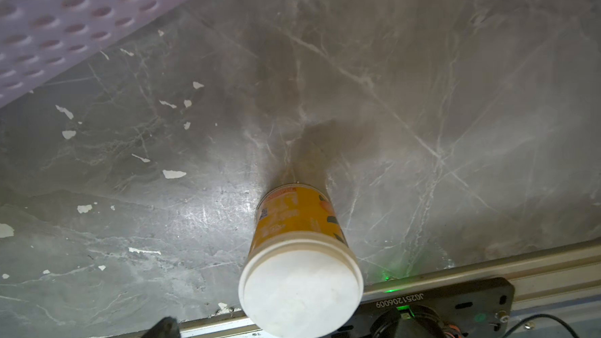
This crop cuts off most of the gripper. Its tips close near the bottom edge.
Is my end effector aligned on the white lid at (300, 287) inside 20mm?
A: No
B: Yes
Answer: B
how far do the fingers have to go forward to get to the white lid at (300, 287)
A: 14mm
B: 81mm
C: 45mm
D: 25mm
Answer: D
